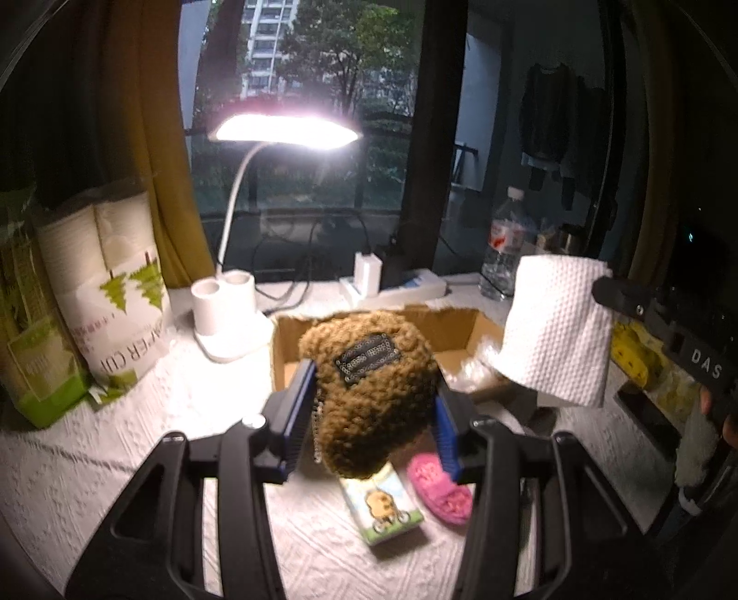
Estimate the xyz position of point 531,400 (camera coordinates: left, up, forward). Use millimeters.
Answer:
(-212, -132, 302)

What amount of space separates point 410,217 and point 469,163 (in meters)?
1.926

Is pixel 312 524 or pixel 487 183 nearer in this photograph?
pixel 312 524

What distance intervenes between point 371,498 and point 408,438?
5.14 inches

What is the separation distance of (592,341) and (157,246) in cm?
53.0

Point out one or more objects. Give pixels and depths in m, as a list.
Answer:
- brown fuzzy plush pouch (369, 392): 0.094 m
- small tissue pack (383, 508): 0.168 m
- lit desk lamp (231, 323): 0.344 m
- cardboard box (461, 323): 0.362 m

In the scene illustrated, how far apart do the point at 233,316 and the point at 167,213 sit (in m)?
0.199

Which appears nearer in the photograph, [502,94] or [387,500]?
[387,500]

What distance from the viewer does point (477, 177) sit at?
2048 mm

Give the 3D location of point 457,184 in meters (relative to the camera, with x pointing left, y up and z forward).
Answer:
(-0.771, 0.957, 2.169)

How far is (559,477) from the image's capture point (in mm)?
50

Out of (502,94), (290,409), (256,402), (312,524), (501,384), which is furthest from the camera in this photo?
(502,94)

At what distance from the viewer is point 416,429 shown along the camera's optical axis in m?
0.096

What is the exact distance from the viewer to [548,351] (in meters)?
0.166

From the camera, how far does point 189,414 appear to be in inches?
9.22

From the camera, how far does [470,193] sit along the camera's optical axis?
6.823 feet

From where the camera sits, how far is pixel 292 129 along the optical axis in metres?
0.195

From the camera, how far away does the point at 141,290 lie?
0.777 feet
